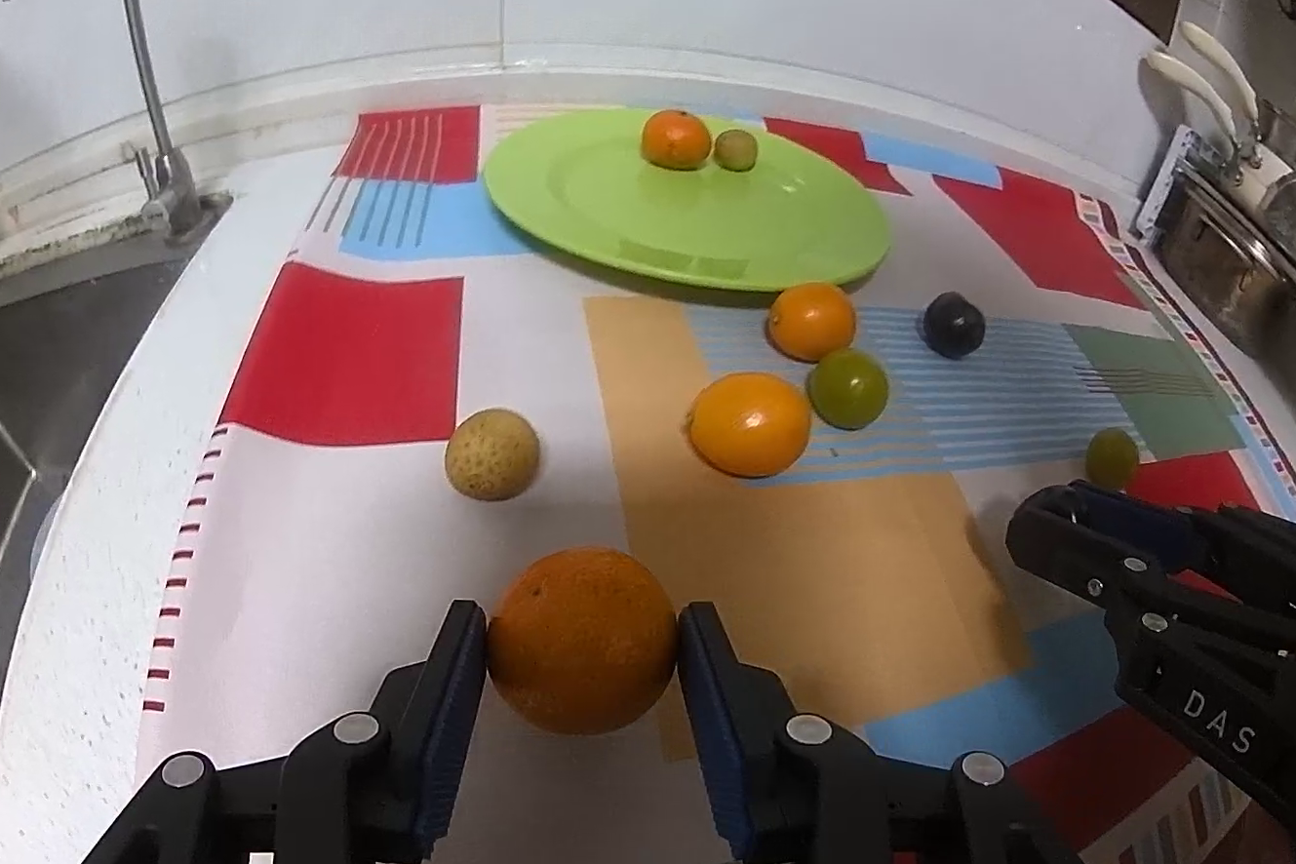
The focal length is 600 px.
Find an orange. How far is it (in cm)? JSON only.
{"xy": [579, 646], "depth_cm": 9.7}
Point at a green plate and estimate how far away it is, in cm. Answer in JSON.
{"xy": [569, 178], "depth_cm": 29.8}
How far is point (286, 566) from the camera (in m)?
0.153
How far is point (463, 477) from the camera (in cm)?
16.4
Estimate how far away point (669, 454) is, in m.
0.189
